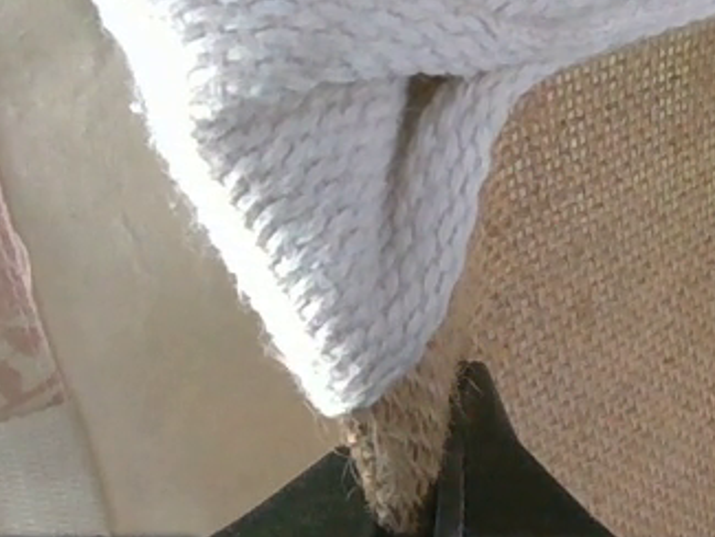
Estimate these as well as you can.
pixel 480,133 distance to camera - 101mm
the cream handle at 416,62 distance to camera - 92mm
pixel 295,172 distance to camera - 89mm
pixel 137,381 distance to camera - 274mm
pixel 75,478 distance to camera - 277mm
